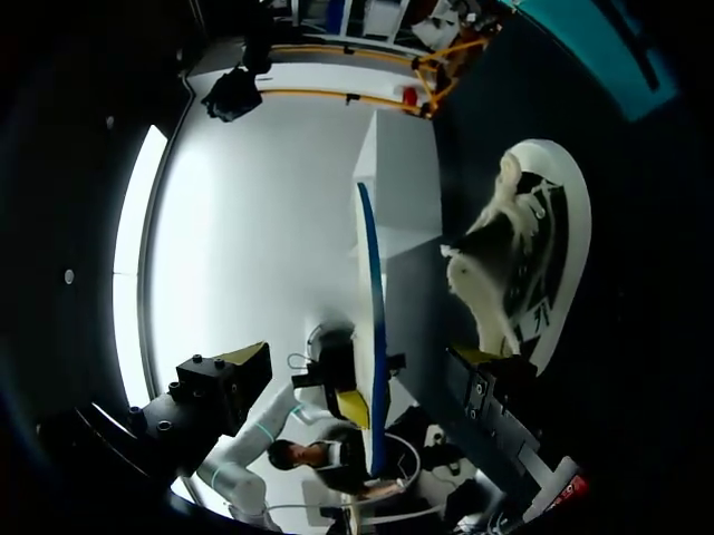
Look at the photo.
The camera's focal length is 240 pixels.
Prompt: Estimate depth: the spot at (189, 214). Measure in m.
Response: 1.55

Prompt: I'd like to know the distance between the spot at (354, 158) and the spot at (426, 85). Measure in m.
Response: 0.94

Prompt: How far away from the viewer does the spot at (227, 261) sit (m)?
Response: 1.56

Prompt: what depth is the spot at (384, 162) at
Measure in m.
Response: 0.43

